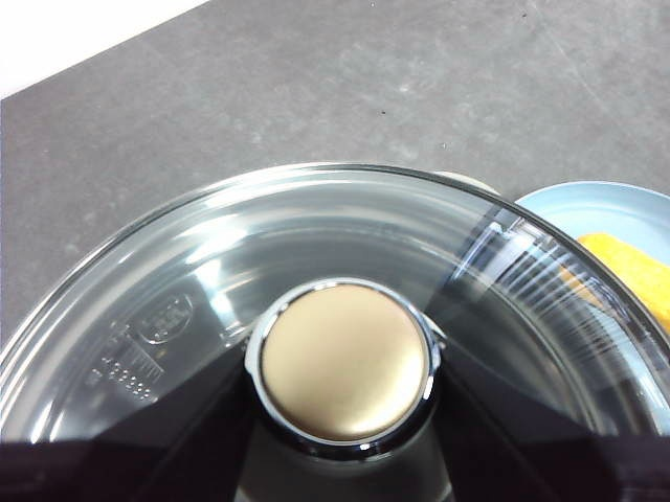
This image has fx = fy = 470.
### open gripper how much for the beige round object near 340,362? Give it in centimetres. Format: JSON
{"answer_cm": 3.4}

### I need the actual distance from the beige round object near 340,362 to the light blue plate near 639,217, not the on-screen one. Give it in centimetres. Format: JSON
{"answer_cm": 35.7}

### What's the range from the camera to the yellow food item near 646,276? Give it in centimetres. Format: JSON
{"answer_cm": 30.6}

